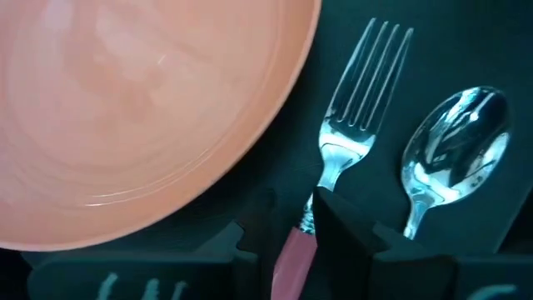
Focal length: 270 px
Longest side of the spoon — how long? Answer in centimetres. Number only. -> 6.4
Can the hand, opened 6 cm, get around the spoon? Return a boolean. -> true
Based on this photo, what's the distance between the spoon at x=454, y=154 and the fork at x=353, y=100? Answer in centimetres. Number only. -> 5.3
